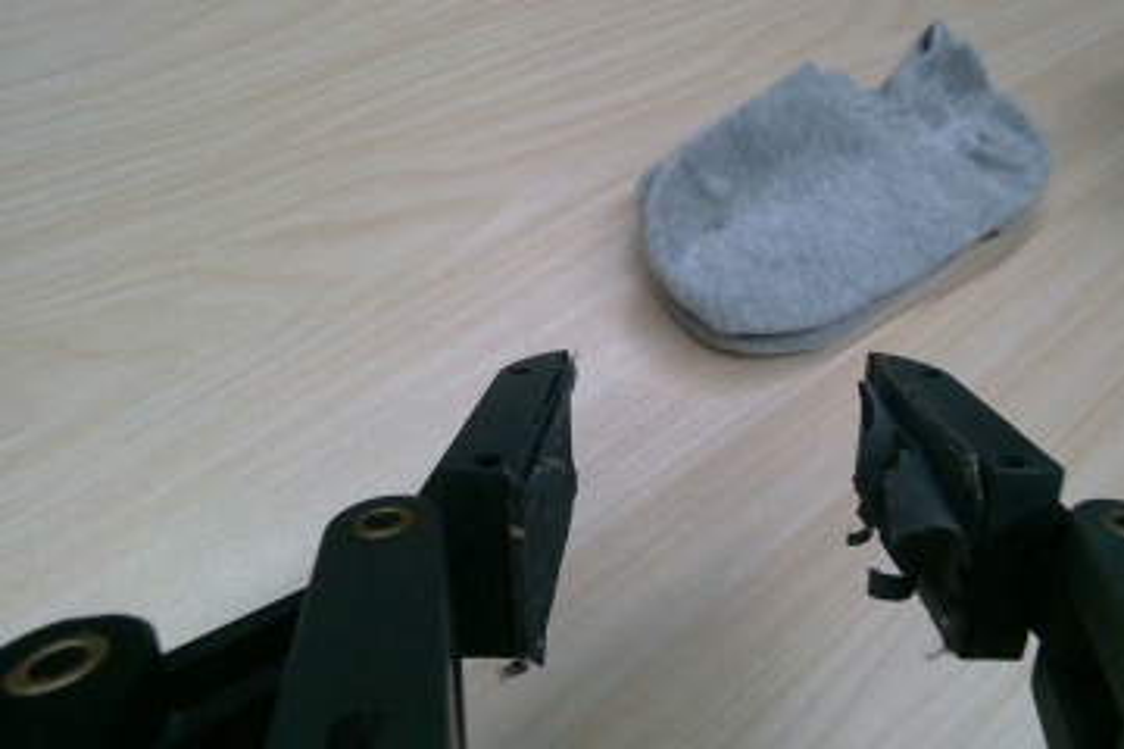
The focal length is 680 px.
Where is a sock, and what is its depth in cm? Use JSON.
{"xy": [844, 195], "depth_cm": 21.7}
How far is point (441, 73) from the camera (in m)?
0.24
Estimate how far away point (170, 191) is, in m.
0.19
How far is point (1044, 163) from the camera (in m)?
0.24
